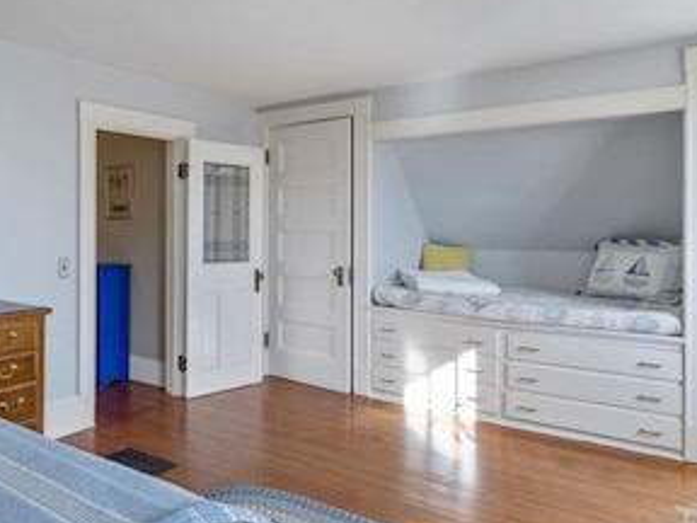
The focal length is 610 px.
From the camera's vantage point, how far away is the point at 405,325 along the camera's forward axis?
4.59 metres

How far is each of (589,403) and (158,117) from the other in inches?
127

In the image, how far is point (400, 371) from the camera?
4.59m

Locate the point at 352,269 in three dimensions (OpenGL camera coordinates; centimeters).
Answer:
(-3, -6, -474)

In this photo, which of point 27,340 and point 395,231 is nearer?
point 27,340

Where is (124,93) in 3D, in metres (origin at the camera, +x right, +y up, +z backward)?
(-1.49, 1.11, -3.79)

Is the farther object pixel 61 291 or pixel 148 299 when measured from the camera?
pixel 148 299

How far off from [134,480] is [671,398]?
138 inches

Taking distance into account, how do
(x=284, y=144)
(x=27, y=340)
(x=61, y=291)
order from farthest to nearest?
(x=284, y=144)
(x=61, y=291)
(x=27, y=340)

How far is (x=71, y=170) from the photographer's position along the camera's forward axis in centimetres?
343

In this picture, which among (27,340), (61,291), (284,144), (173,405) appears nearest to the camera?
(27,340)

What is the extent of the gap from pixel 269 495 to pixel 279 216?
2.64 metres

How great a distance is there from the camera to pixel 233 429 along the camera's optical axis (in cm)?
372

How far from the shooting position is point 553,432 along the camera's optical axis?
4.15 metres

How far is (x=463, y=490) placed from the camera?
3137 millimetres

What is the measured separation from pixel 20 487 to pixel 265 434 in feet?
9.02

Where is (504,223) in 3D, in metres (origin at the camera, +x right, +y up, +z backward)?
(1.15, 0.30, -5.29)

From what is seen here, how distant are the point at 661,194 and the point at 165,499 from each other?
4.43m

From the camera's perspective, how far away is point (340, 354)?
4.81 meters

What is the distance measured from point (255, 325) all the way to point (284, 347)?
35cm

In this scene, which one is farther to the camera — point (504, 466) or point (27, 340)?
point (504, 466)

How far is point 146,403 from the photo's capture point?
13.7ft

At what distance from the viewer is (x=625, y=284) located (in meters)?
4.71
